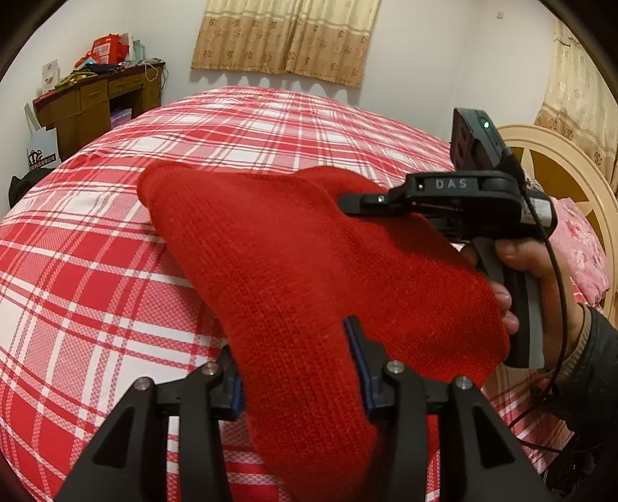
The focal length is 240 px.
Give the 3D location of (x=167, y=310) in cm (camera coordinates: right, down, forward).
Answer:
(-8.5, 3.0, 13.1)

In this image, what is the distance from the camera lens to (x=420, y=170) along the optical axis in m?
0.456

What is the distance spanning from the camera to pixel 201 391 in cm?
6.4

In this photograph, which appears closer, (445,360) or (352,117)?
(445,360)

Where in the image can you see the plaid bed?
(96,251)

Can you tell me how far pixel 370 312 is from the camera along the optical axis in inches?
5.09

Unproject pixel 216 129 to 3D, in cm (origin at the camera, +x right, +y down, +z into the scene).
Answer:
(-15.4, -24.2, 36.1)

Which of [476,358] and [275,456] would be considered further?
[476,358]

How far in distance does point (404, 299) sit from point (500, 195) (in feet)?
0.297

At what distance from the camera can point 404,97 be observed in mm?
1598

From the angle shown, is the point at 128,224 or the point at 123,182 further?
the point at 123,182

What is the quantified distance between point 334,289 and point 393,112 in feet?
7.438

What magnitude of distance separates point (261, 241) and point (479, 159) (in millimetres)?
170

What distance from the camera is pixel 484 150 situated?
4.78 inches

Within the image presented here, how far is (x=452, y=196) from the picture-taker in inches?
4.66

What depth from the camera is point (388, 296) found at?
13.5cm

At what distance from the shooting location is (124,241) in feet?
0.513

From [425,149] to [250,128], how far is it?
23.97 inches
